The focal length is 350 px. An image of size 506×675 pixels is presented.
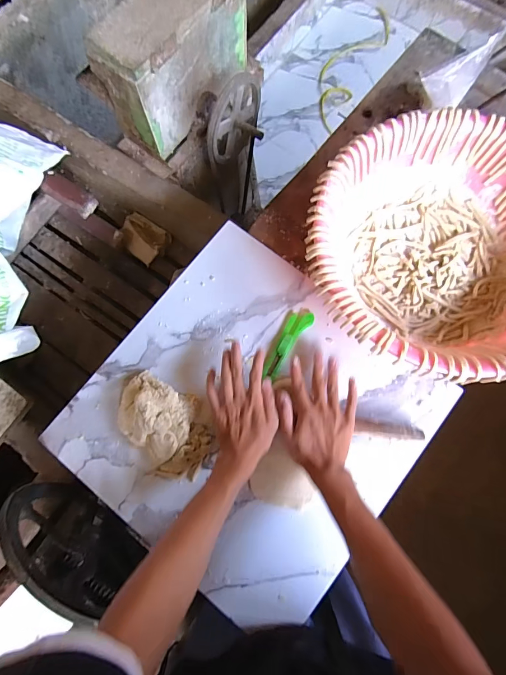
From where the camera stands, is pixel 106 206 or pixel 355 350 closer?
pixel 355 350

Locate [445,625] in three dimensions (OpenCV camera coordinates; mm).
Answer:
(183, 274, 336)

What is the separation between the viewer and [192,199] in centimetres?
88.8

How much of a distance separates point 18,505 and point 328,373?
1.593 feet

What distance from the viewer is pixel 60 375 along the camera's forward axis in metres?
0.980

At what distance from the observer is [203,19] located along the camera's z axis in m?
0.707

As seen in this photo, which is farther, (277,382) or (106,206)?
(106,206)

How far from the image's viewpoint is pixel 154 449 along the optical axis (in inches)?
21.72

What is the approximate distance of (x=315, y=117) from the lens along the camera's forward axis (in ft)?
5.500

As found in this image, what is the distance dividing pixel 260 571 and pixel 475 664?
29.3 centimetres

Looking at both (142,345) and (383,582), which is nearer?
(383,582)

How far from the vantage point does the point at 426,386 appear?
58.1 cm

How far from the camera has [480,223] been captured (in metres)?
0.642

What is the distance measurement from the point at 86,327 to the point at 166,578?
0.749 metres

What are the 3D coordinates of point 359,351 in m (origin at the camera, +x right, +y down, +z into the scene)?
(0.179, 0.023, 0.594)

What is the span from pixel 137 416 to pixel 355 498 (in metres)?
0.330

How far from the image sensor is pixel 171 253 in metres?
1.045

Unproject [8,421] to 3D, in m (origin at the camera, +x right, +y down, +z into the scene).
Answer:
(-0.544, 0.188, 0.787)

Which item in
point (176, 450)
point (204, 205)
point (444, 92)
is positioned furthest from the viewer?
point (204, 205)

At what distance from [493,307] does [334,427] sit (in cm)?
35.6

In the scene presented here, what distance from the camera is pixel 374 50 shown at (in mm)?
1797

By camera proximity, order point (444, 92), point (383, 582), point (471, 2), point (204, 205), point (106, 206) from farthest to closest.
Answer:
point (471, 2)
point (106, 206)
point (204, 205)
point (444, 92)
point (383, 582)

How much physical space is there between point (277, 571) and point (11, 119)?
1.284m
